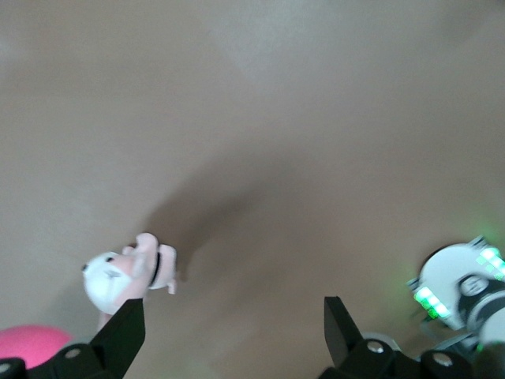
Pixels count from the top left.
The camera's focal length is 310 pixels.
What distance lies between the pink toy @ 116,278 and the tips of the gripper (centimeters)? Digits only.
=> 44.8
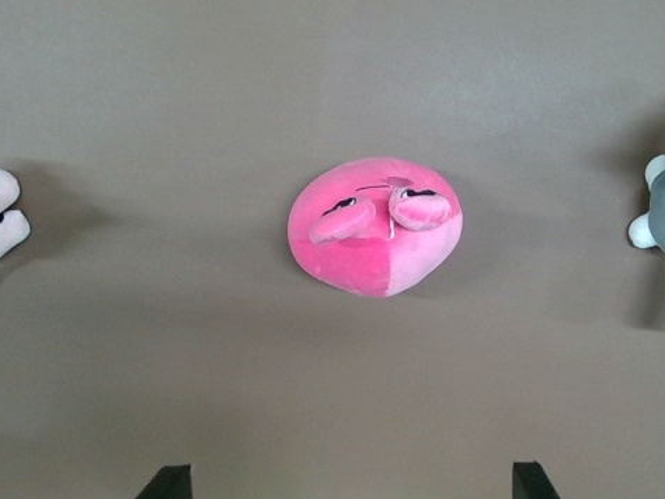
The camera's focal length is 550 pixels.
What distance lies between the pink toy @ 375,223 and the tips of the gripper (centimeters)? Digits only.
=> 37.2
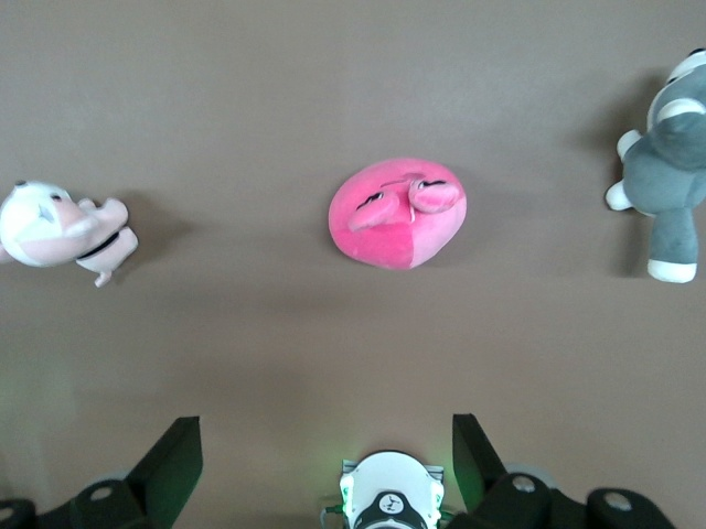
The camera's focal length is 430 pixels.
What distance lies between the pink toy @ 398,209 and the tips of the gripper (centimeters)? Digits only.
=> 37.5
